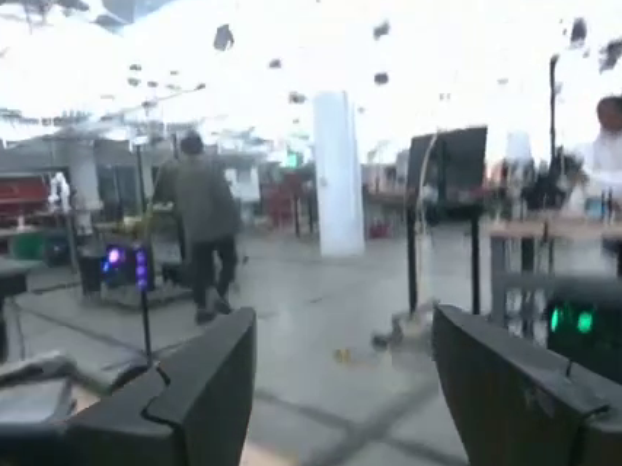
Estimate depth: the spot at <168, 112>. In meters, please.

5.393 m

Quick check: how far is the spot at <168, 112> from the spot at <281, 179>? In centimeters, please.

154.7 cm

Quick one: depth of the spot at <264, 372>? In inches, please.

117.5 in

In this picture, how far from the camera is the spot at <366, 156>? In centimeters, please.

527.5 cm

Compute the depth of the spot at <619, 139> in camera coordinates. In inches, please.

103.3 in

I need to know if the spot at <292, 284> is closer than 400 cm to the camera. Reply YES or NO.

NO

